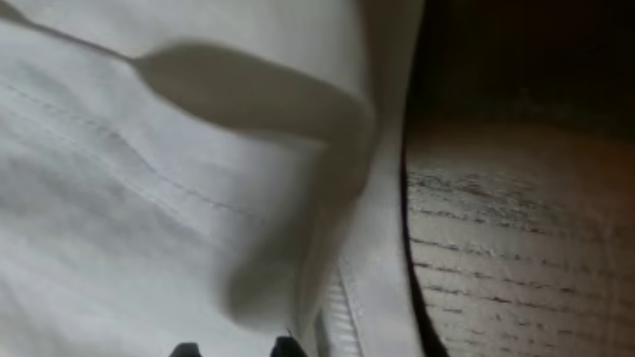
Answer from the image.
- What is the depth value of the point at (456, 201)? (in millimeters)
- Somewhere near 116 mm.
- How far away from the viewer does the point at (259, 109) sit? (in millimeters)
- It's about 111 mm away.
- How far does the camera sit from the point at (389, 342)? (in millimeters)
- That's 135 mm.
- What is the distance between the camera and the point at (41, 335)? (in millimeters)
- 157 mm.
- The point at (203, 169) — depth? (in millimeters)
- Maybe 117 mm.
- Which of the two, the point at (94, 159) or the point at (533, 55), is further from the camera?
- My answer is the point at (94, 159).
